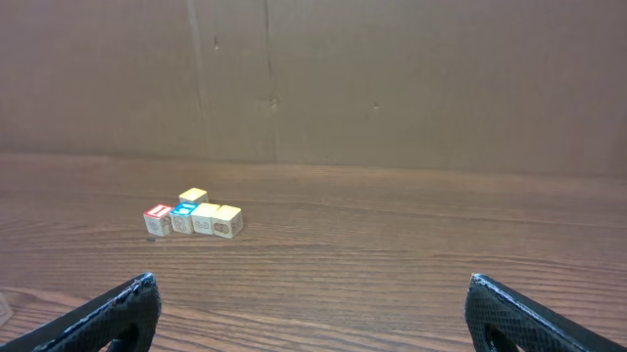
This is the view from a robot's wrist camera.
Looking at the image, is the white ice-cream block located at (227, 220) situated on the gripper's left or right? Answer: Left.
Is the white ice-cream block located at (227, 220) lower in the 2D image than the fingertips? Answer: No.
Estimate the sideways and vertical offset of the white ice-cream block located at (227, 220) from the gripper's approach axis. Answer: 11.0 centimetres left, 15.5 centimetres down.
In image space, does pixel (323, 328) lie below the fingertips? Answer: Yes.
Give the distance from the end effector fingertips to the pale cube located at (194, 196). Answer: 41.5 centimetres.
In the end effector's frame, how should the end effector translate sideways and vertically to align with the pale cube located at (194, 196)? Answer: 17.5 centimetres left, 15.4 centimetres down.
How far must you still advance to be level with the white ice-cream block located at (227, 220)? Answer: 27.9 centimetres.
